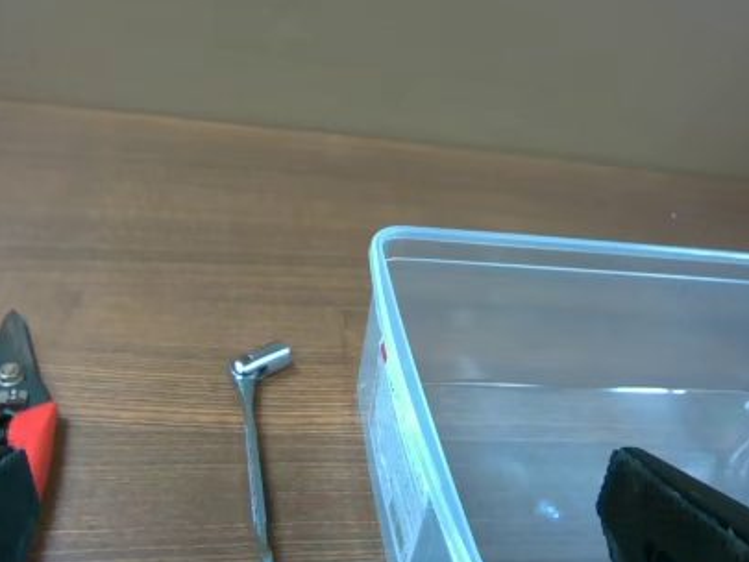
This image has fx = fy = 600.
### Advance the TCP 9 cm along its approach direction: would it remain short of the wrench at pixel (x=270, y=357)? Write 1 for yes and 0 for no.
1

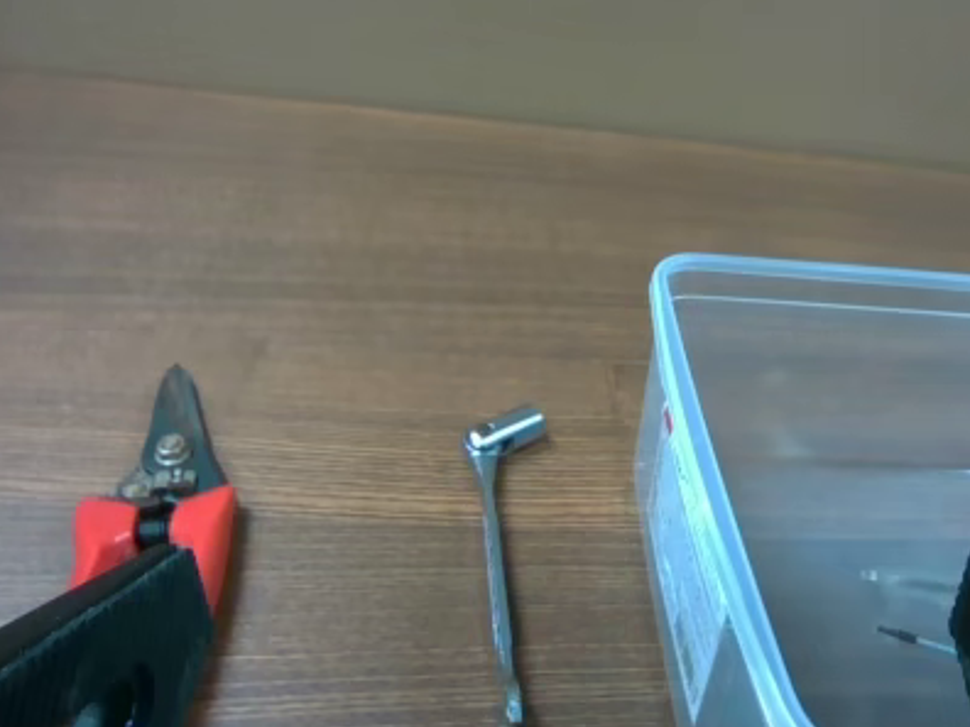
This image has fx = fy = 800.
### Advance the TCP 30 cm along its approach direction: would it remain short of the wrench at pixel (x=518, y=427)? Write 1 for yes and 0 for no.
0

